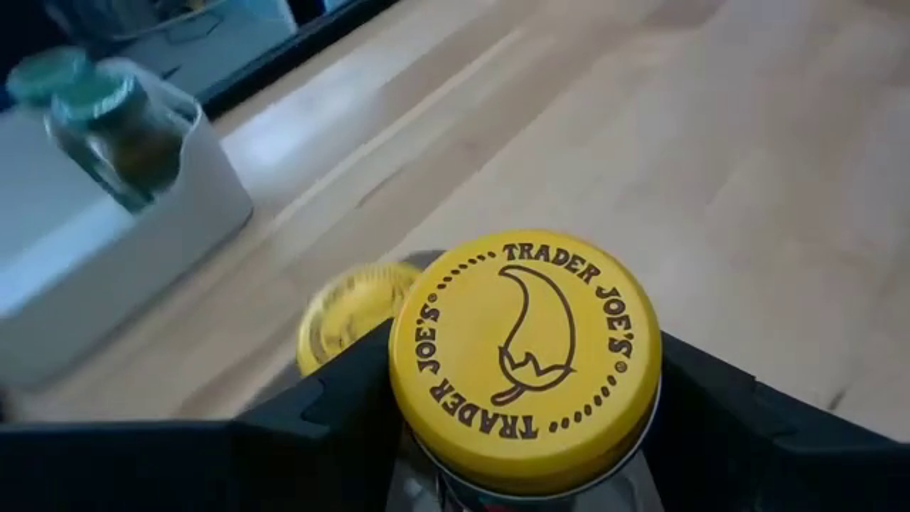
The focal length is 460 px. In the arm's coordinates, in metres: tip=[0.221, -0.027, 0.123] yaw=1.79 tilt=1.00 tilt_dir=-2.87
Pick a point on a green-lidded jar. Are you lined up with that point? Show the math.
Green-lidded jar: pixel (105, 108)
Going straight down, the gripper lands at: (501, 341)
Error right in the image: about -0.204 m
Error up in the image: about 0.163 m
Image right, in the arm's axes = (cos(yaw), sin(yaw)) = (cos(1.79), sin(1.79)) = (-0.217, 0.976)
Image up, in the arm's axes = (-sin(yaw), cos(yaw)) = (-0.976, -0.217)
Move = error right * image right + error up * image up = -0.204 * (-0.217, 0.976) + 0.163 * (-0.976, -0.217) = (-0.115, -0.234) m
Goal = tip + move = (0.221, -0.027) + (-0.115, -0.234) = (0.106, -0.261) m
Length of the move = sqrt((-0.115)^2 + (-0.234)^2) = 0.261 m
Lined up (within 0.02 m)? 0.261 >= 0.02, so no
